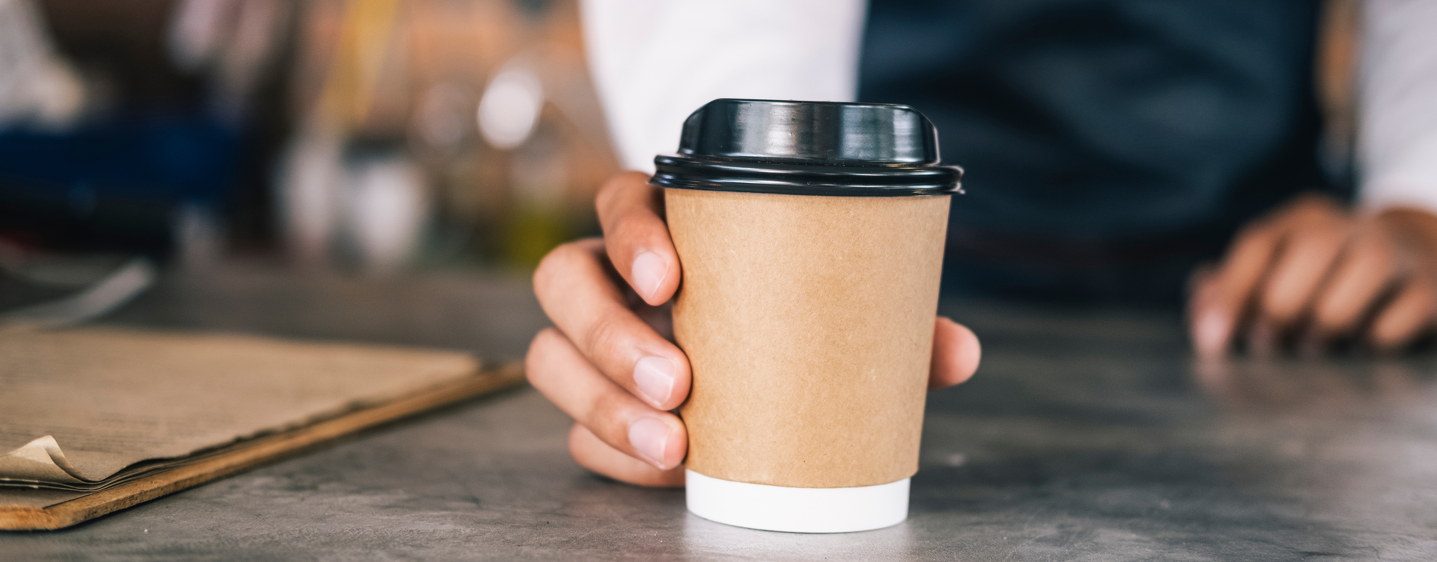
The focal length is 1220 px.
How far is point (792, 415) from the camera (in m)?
0.35
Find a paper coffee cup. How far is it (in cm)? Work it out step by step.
Location: (805, 306)
Endpoints: (801, 530), (809, 104)
Apparent span = sqrt((809 - 801)^2 + (530 - 104)^2) = 426 px
Real span ≈ 12.4 cm
Distance = focal length * real span / apparent span = 1220 * 12.4 / 426 = 35.5 cm
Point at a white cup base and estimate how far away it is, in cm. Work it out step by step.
Location: (798, 505)
Endpoints: (689, 502), (907, 510)
Apparent span = sqrt((907 - 689)^2 + (510 - 502)^2) = 218 px
Real span ≈ 6.6 cm
Distance = focal length * real span / apparent span = 1220 * 6.6 / 218 = 36.9 cm
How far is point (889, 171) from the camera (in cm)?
33.7
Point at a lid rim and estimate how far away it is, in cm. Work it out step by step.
Location: (805, 178)
Endpoints: (655, 173), (960, 184)
Apparent span = sqrt((960 - 655)^2 + (184 - 173)^2) = 305 px
Real span ≈ 8.5 cm
Distance = focal length * real span / apparent span = 1220 * 8.5 / 305 = 34.0 cm
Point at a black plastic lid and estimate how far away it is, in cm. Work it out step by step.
Location: (808, 151)
Endpoints: (655, 157), (960, 168)
Apparent span = sqrt((960 - 655)^2 + (168 - 157)^2) = 305 px
Real span ≈ 8.4 cm
Distance = focal length * real span / apparent span = 1220 * 8.4 / 305 = 33.6 cm
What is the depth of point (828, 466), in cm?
35.8
